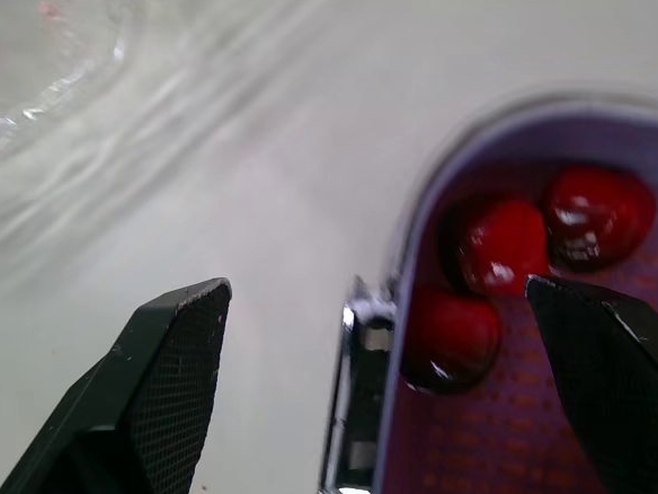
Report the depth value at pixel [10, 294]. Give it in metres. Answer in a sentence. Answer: The distance from the camera to pixel [10, 294] is 0.168 metres.
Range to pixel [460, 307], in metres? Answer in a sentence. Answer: Seen from the camera, pixel [460, 307] lies at a depth of 0.124 metres.
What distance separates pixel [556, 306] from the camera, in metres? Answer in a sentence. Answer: The distance between the lens and pixel [556, 306] is 0.089 metres.
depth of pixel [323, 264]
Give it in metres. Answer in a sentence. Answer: From the lens, pixel [323, 264] is about 0.159 metres away.
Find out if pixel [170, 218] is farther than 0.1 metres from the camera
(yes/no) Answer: Yes
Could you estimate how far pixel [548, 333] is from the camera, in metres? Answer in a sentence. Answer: Pixel [548, 333] appears at a camera distance of 0.092 metres.
